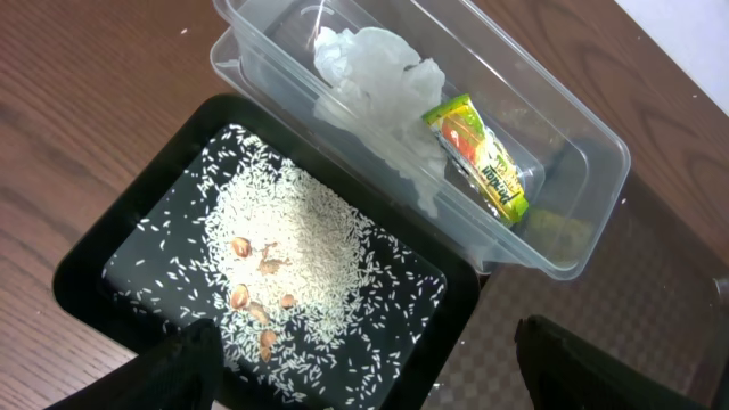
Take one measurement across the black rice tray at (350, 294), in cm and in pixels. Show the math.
True size ≈ 28.5 cm
Edges: (130, 188), (430, 387)
Apparent size = √((430 − 130)² + (387 − 188)²) = 360 px
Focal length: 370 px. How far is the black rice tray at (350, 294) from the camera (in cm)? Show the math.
Depth = focal length × true size / apparent size = 370 × 28.5 / 360 = 29.3 cm
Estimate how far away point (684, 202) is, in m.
0.46
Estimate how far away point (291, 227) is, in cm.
31.6
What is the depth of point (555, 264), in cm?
28.0
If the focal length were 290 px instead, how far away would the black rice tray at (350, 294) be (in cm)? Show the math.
Depth = focal length × true size / apparent size = 290 × 28.5 / 360 = 23.0 cm
